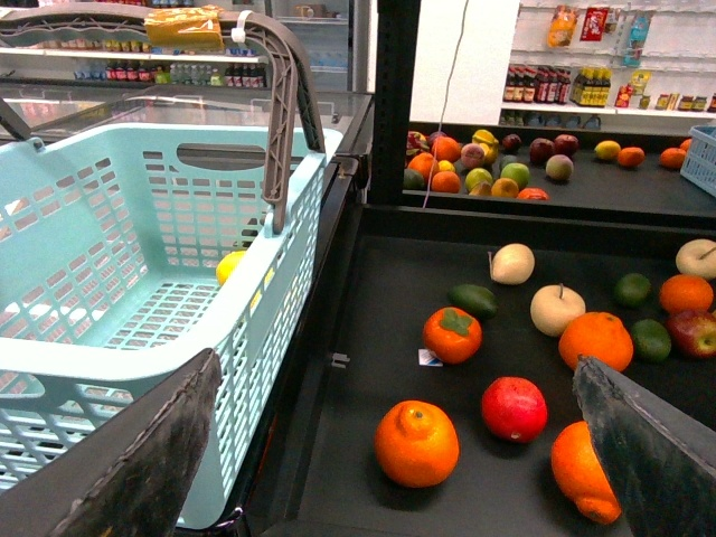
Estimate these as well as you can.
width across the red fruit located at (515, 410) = 7.7cm
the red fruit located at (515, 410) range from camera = 52.7cm
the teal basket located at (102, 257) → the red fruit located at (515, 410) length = 49.5cm
